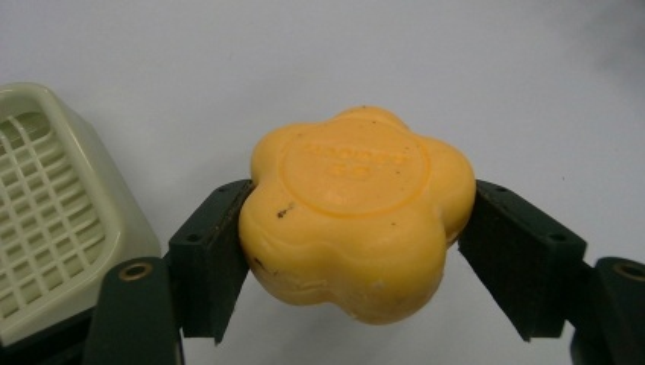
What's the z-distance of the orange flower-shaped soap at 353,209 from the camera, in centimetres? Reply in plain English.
Measured from the camera, the orange flower-shaped soap at 353,209 is 7.0 centimetres away.

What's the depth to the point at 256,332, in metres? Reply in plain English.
From the lens, the point at 256,332 is about 0.150 metres away.

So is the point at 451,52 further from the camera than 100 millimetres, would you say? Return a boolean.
True

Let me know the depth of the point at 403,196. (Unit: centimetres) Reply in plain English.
In this image, the depth of the point at 403,196 is roughly 7.2 centimetres.

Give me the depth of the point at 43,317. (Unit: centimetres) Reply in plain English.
The point at 43,317 has a depth from the camera of 12.3 centimetres.

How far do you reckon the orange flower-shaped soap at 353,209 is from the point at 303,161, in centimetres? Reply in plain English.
The distance from the orange flower-shaped soap at 353,209 to the point at 303,161 is 1.8 centimetres.

